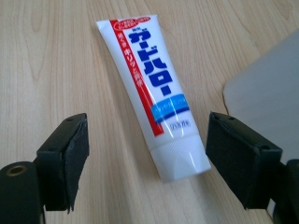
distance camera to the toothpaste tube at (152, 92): 15 centimeters
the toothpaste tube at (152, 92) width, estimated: 4 centimeters
